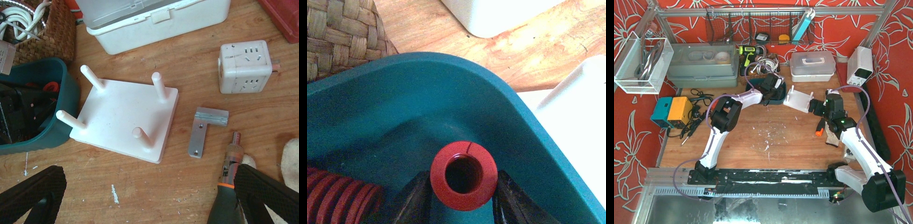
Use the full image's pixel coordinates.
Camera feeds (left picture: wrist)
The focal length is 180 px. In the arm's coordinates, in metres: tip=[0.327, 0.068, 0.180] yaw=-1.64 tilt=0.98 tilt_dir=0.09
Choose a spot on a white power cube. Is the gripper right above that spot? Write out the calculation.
White power cube: at (245, 65)
Going straight down, the gripper lands at: (179, 194)
Gap right in the picture ≈ 0.101 m
Gap up in the picture ≈ 0.147 m
Picture right, in the arm's axes = (cos(yaw), sin(yaw)) = (cos(-1.64), sin(-1.64)) = (-0.069, -0.998)
Picture up, in the arm's axes = (-sin(yaw), cos(yaw)) = (0.998, -0.069)
Move = gap right × picture right + gap up × picture up = 0.101 × (-0.069, -0.998) + 0.147 × (0.998, -0.069) = (0.140, -0.111) m
Goal = tip + move = (0.327, 0.068) + (0.140, -0.111) = (0.467, -0.043) m
Distance to move = √(0.140² + (-0.111)²) = 0.179 m
Lined up (within 0.02 m)? 0.179 ≥ 0.02, so no
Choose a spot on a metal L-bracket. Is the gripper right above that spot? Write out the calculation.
Metal L-bracket: at (202, 130)
Going straight down, the gripper lands at: (179, 194)
Gap right in the picture ≈ 0.039 m
Gap up in the picture ≈ 0.082 m
Picture right, in the arm's axes = (cos(yaw), sin(yaw)) = (cos(-1.64), sin(-1.64)) = (-0.069, -0.998)
Picture up, in the arm's axes = (-sin(yaw), cos(yaw)) = (0.998, -0.069)
Move = gap right × picture right + gap up × picture up = 0.039 × (-0.069, -0.998) + 0.082 × (0.998, -0.069) = (0.079, -0.045) m
Goal = tip + move = (0.327, 0.068) + (0.079, -0.045) = (0.406, 0.023) m
Distance to move = √(0.079² + (-0.045)²) = 0.091 m
Lined up (within 0.02 m)? 0.091 ≥ 0.02, so no
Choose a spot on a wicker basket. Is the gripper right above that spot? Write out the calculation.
Wicker basket: at (44, 32)
Going straight down, the gripper lands at: (179, 194)
Gap right in the picture ≈ -0.211 m
Gap up in the picture ≈ 0.258 m
Picture right, in the arm's axes = (cos(yaw), sin(yaw)) = (cos(-1.64), sin(-1.64)) = (-0.069, -0.998)
Picture up, in the arm's axes = (-sin(yaw), cos(yaw)) = (0.998, -0.069)
Move = gap right × picture right + gap up × picture up = -0.211 × (-0.069, -0.998) + 0.258 × (0.998, -0.069) = (0.272, 0.193) m
Goal = tip + move = (0.327, 0.068) + (0.272, 0.193) = (0.599, 0.261) m
Distance to move = √(0.272² + 0.193²) = 0.334 m
Lined up (within 0.02 m)? 0.334 ≥ 0.02, so no
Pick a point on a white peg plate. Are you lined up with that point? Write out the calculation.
White peg plate: at (122, 112)
Going straight down, the gripper lands at: (179, 194)
Gap right in the picture ≈ -0.083 m
Gap up in the picture ≈ 0.124 m
Picture right, in the arm's axes = (cos(yaw), sin(yaw)) = (cos(-1.64), sin(-1.64)) = (-0.069, -0.998)
Picture up, in the arm's axes = (-sin(yaw), cos(yaw)) = (0.998, -0.069)
Move = gap right × picture right + gap up × picture up = -0.083 × (-0.069, -0.998) + 0.124 × (0.998, -0.069) = (0.129, 0.074) m
Goal = tip + move = (0.327, 0.068) + (0.129, 0.074) = (0.456, 0.142) m
Distance to move = √(0.129² + 0.074²) = 0.149 m
Lined up (within 0.02 m)? 0.149 ≥ 0.02, so no
